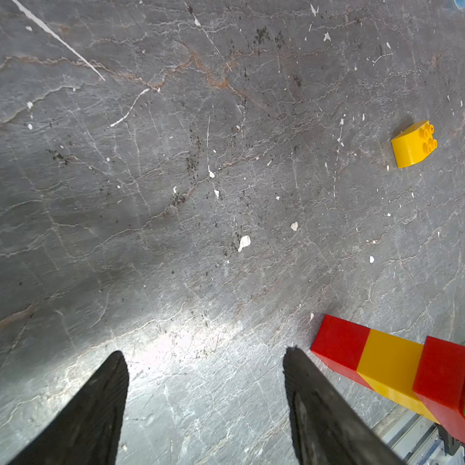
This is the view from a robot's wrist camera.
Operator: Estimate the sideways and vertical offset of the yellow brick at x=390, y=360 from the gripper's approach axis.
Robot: 11.8 centimeters to the right / 6.1 centimeters down
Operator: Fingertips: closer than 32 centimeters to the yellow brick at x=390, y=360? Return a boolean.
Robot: True
